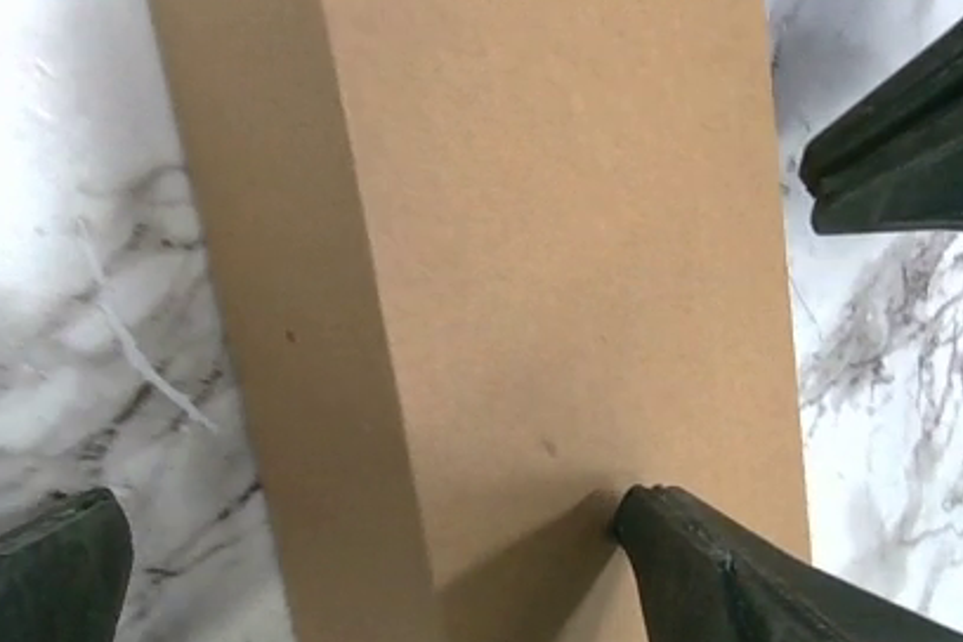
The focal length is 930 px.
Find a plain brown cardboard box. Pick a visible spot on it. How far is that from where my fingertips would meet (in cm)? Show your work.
Where the fingertips would meet: at (379, 507), depth ≈ 14.9 cm
Plain brown cardboard box: at (466, 43), depth ≈ 12.3 cm
Forward = object depth - fingertip depth = 12.3 - 14.9 = -2.6 cm
Right of the fingertips ≈ 1.3 cm
Down from the fingertips ≈ -6.5 cm
Total distance = √(forward² + right² + down²) = √((-2.6)² + 1.3² + (-6.5)²) = 7.1 cm
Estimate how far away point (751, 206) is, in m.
0.164
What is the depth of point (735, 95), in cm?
15.8
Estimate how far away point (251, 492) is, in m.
0.171
